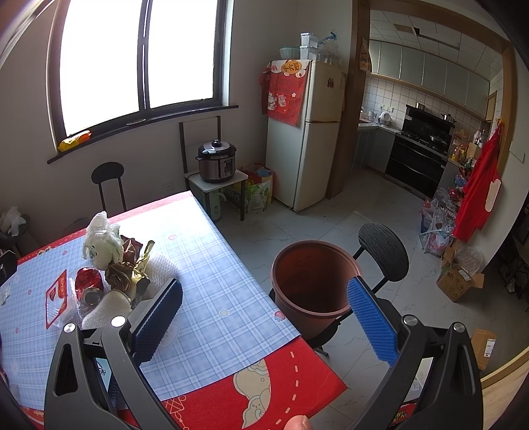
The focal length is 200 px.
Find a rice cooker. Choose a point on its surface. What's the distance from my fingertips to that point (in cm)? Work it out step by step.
Where the fingertips would meet: pixel (264, 276), depth ≈ 12.9 cm
Rice cooker: pixel (216, 162), depth ≈ 132.6 cm
Ahead = object depth - fingertip depth = 132.6 - 12.9 = 119.7 cm
Right of the fingertips ≈ -31.9 cm
Down from the fingertips ≈ -43.1 cm
Total distance = √(ahead² + right² + down²) = √(119.7² + (-31.9)² + (-43.1)²) = 131.2 cm
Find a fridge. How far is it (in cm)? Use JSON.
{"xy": [306, 132], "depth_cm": 145.8}
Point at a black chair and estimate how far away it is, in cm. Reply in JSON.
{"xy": [383, 253], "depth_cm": 57.9}
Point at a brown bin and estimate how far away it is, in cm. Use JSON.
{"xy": [312, 281], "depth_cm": 67.6}
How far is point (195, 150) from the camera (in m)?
1.553
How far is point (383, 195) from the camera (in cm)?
237.6
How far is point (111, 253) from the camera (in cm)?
36.8
